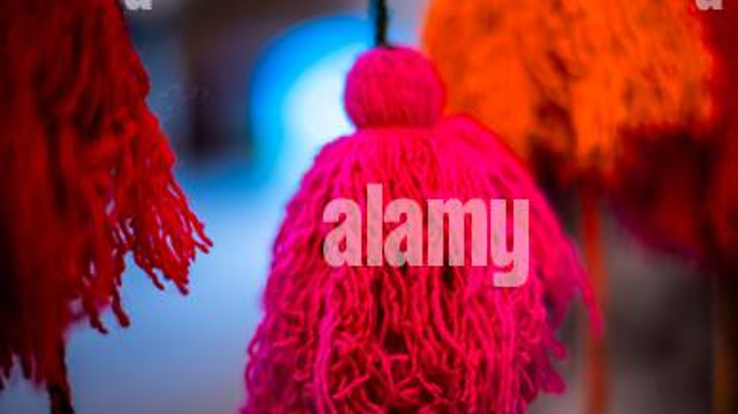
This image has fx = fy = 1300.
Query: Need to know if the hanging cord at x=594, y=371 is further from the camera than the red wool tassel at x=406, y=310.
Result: Yes
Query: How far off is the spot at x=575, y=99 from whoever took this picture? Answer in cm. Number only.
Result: 37.2
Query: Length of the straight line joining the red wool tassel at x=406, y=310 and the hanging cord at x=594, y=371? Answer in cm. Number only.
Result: 16.2
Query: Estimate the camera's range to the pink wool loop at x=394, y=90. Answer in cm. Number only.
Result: 34.1
